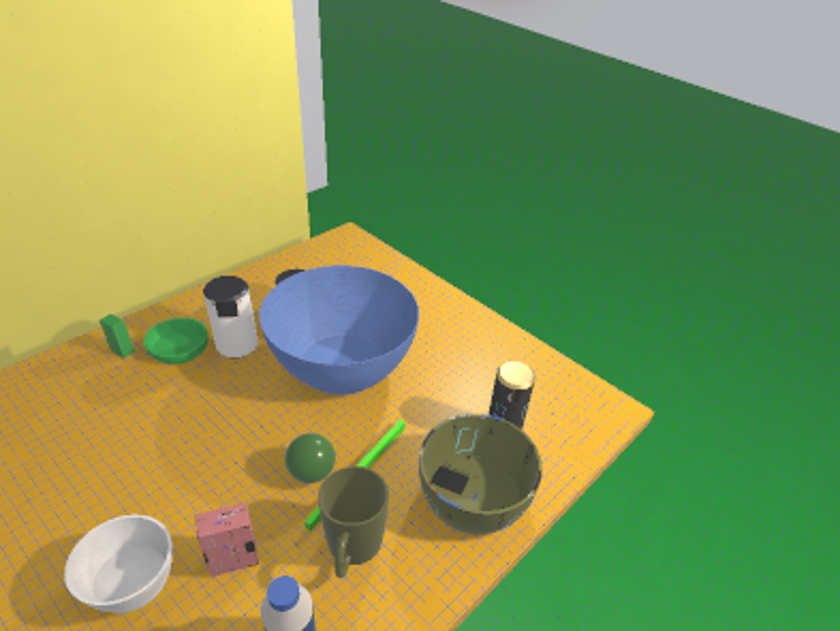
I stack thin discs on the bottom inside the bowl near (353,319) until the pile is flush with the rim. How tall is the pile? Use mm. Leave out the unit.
110
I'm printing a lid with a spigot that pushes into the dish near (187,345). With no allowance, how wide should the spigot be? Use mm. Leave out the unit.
88
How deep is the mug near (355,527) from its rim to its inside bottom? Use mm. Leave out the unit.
95
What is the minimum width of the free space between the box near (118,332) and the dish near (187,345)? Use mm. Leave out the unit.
18
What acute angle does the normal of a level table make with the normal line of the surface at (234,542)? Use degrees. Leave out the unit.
90
